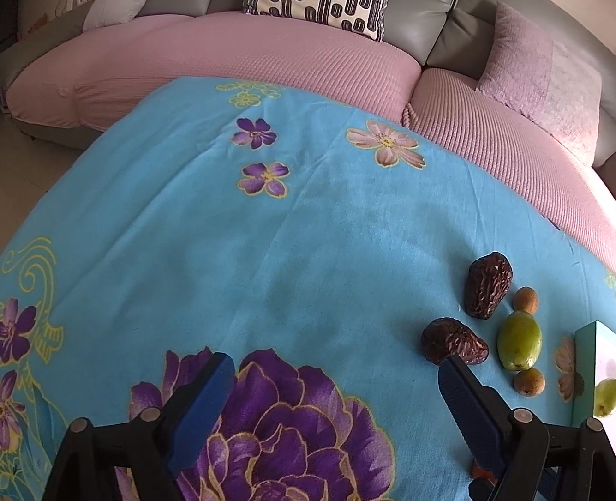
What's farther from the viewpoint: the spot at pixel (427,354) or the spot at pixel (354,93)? spot at pixel (354,93)
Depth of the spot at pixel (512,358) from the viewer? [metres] 0.156
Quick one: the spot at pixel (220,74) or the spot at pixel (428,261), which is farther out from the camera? spot at pixel (220,74)
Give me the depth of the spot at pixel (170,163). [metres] 0.216
